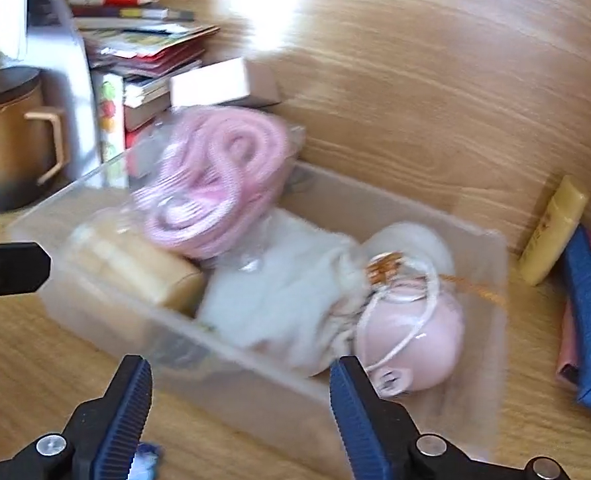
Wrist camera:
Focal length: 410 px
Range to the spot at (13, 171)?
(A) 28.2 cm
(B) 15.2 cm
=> A
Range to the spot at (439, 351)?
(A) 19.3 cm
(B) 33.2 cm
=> A
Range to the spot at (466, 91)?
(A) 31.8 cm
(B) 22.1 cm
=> A
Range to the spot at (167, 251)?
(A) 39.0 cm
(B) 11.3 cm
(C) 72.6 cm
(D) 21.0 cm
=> D
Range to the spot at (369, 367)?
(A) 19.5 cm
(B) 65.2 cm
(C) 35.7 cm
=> A
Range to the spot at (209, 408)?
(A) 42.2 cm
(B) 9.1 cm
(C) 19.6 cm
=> C
